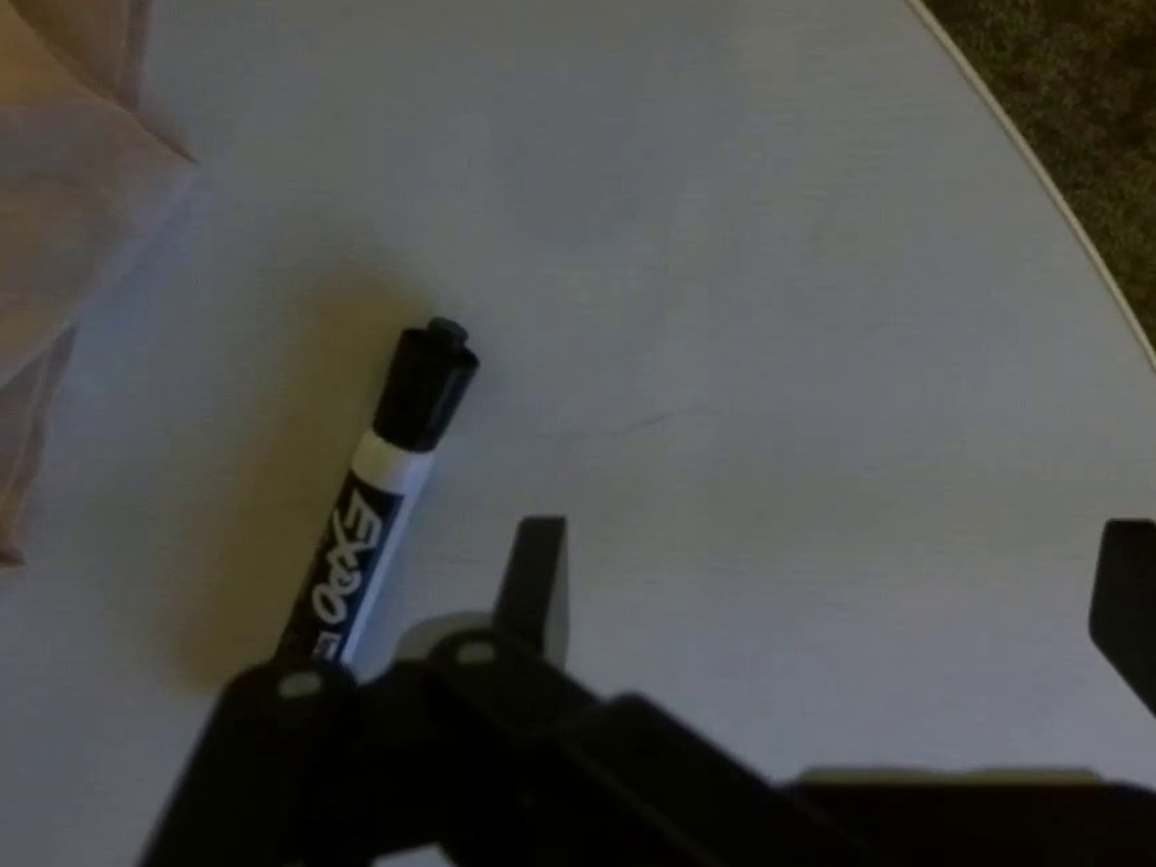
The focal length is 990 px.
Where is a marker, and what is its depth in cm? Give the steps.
Position in the image: (353, 535)
Edge pixels: (343, 482), (411, 508)
Size in pixels = sqrt((411 - 343)^2 + (508 - 482)^2) = 73 px
Physical size ≈ 1.7 cm
Distance from the camera = focal length * physical size / size in pixels = 990 * 1.7 / 73 = 23.1 cm
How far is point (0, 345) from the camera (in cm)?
21.7
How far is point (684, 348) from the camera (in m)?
0.242
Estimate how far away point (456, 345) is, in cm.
22.9
